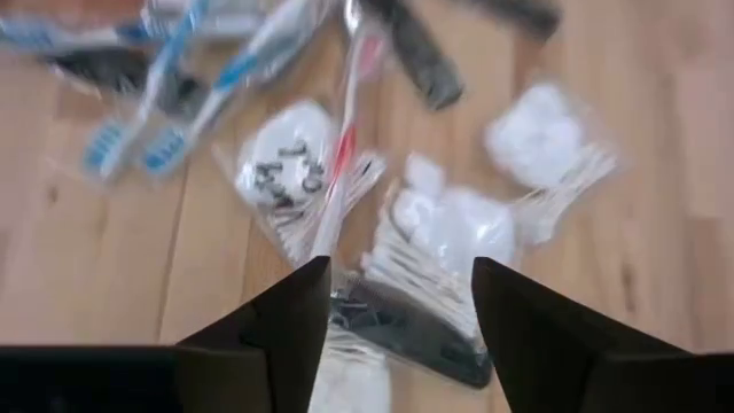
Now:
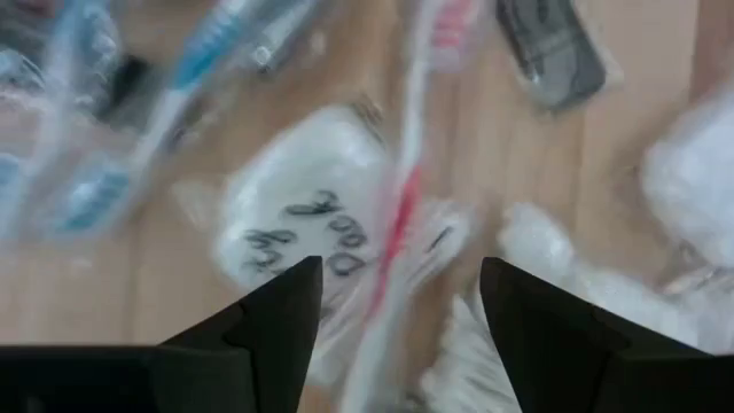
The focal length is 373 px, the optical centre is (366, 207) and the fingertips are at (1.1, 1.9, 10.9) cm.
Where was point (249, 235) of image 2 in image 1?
[257, 165]
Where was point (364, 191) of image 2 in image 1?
[323, 142]
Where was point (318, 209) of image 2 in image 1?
[296, 151]
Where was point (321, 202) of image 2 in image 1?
[298, 147]
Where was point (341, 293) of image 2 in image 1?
[311, 203]
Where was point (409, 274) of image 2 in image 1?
[350, 188]
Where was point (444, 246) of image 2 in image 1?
[370, 173]
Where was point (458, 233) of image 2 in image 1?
[378, 165]
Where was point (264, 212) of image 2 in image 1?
[265, 153]
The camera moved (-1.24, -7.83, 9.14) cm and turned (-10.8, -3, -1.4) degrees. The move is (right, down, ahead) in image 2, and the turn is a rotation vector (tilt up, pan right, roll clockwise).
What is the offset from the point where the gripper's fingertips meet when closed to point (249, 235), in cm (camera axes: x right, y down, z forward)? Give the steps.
Same point in image 1: (257, 165)
Lens distortion: small
Without the rotation = (257, 165) rotated by (10.8, 3, 1.4) degrees = (276, 90)
Shift in y = 90 - 235 = -145 px
Pixels from centre = 90 - 207 = -117 px
Depth = (focal length * move down - pixels from centre * move ahead) / shift = (373 * (-7.83) - (-117) * 9.14) / (-145) = (-2920.59 - (-1069.38)) / (-145) = -1851.21 / (-145) = 12.8 cm
Right of the camera = (x - centre x) * depth / focal length = (249 - 366) * 12.8 / 373 = -4.0 cm
Down from the camera = (y - centre y) * depth / focal length = (235 - 207) * 12.8 / 373 = 1.0 cm
From the fingertips = (right, down, depth) - fingertips = (-4.0, 1.0, 12.8) - (1.1, 1.9, 10.9) = (-5.1, -0.9, 1.9) cm
Between the fingers? no
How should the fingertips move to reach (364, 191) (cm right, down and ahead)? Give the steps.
Same point in image 1: (323, 142)
Lens distortion: small
Without the rotation = (323, 142) rotated by (10.8, 3, 1.4) degrees = (344, 66)
Shift in y = 66 - 191 = -125 px
Pixels from centre = 66 - 207 = -141 px
Depth = (focal length * move down - pixels from centre * move ahead) / shift = (373 * (-7.83) - (-141) * 9.14) / (-125) = (-2920.59 - (-1288.74)) / (-125) = -1631.85 / (-125) = 13.1 cm
Right of the camera = (x - centre x) * depth / focal length = (364 - 366) * 13.1 / 373 = -0.1 cm
Down from the camera = (y - centre y) * depth / focal length = (191 - 207) * 13.1 / 373 = -0.6 cm
From the fingertips = (right, down, depth) - fingertips = (-0.1, -0.6, 13.1) - (1.1, 1.9, 10.9) = (-1.2, -2.5, 2.2) cm
Between the fingers? no
